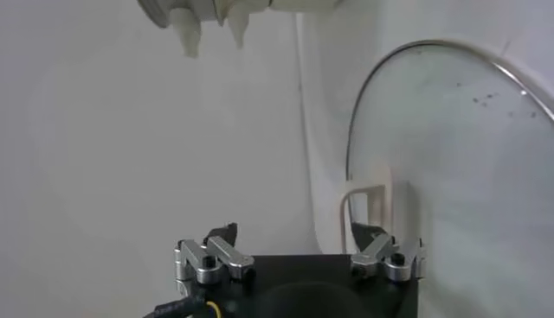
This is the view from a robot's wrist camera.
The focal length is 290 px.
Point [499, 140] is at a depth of 6.1 in.
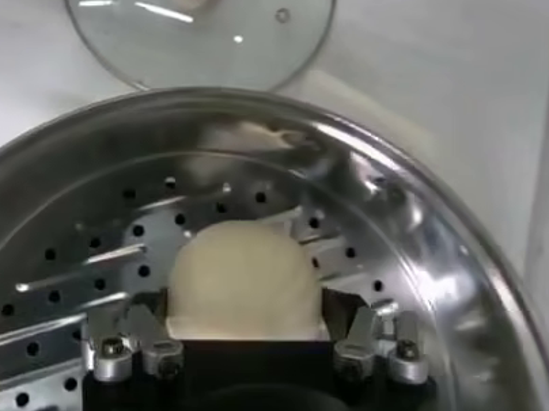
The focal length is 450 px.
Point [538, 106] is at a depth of 19.7 in.
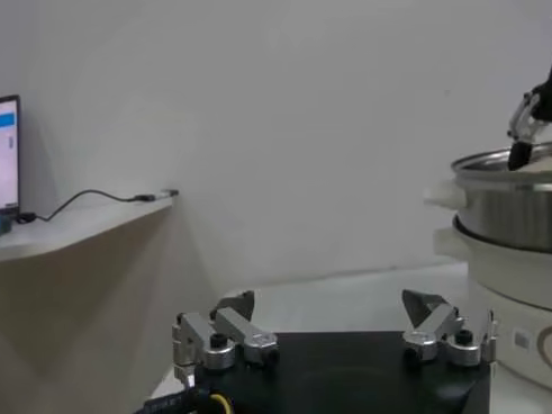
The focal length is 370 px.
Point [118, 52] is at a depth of 29.7 in.
